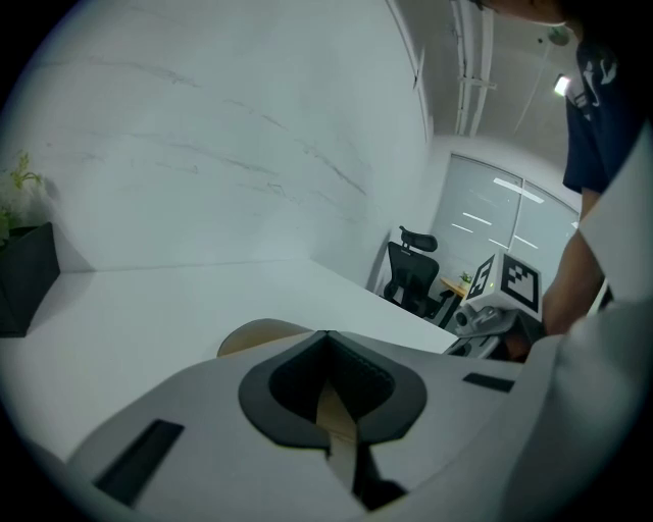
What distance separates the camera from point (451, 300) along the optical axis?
5.082 ft

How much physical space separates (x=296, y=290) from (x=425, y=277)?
1168mm

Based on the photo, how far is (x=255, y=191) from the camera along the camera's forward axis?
0.964 feet

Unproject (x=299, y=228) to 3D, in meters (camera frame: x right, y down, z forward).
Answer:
(-0.078, -0.088, 0.442)

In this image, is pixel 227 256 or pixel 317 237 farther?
pixel 317 237

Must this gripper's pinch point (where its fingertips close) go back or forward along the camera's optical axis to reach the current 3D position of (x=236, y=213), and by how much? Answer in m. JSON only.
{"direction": "forward", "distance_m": 0.172}

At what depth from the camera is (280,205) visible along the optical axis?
359mm

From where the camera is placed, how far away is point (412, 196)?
1553mm

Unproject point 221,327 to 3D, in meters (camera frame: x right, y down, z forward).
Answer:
(-0.132, 0.088, 0.165)

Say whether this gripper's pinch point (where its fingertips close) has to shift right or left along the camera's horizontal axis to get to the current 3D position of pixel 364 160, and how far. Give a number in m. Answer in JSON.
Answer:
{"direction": "right", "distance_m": 0.150}

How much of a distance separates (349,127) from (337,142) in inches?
3.41

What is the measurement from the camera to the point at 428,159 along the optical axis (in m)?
1.68

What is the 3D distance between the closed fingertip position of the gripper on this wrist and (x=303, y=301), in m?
0.19

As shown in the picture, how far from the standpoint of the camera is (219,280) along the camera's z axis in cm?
24.7

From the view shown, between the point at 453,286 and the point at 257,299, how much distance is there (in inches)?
76.27

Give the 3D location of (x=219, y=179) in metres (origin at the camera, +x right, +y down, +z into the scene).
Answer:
(-0.193, -0.144, 0.229)

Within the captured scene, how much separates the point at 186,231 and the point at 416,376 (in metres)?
0.35

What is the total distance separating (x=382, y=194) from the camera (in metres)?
0.83

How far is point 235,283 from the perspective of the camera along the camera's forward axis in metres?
0.26

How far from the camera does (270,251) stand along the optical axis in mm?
393

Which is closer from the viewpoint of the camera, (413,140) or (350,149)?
(350,149)

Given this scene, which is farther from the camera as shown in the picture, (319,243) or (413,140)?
(413,140)

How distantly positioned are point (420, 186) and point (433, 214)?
42.4cm

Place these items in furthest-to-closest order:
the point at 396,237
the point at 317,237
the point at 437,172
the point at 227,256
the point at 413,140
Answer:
the point at 437,172
the point at 396,237
the point at 413,140
the point at 317,237
the point at 227,256

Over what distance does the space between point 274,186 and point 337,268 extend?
1.659 feet

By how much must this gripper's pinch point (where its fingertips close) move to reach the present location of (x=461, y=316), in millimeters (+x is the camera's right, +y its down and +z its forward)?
(156, 17, 34)

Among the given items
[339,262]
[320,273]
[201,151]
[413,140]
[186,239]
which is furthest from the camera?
[413,140]
